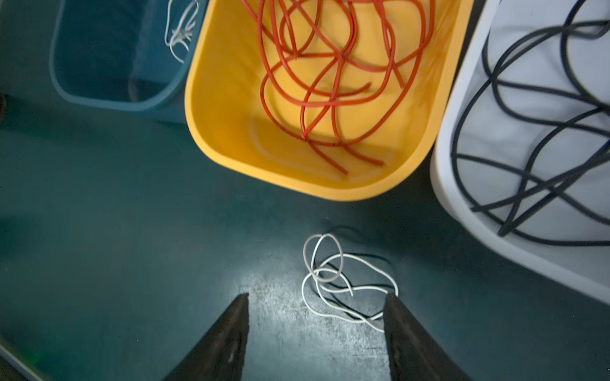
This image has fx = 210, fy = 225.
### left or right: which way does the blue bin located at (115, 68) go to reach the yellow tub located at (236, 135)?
right

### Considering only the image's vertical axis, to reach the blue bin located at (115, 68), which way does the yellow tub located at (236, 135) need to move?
up

